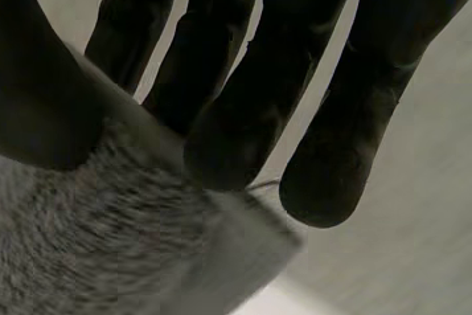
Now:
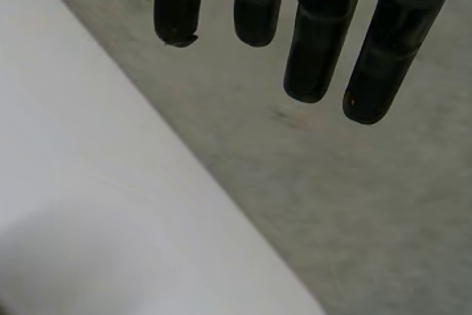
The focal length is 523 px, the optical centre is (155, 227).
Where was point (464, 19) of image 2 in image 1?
[443, 60]
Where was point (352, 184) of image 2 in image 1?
[398, 226]
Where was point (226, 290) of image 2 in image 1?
out of view
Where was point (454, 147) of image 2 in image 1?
out of view
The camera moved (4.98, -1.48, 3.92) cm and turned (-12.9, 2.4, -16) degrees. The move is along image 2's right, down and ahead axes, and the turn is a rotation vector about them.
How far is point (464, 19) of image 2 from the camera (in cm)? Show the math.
Same point in image 1: (443, 60)
Lens distortion: too large to triangulate
Estimated depth ≈ 49.2 cm
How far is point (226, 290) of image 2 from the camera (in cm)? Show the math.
Same point in image 1: out of view, so can't triangulate
Estimated depth ≈ 50.0 cm
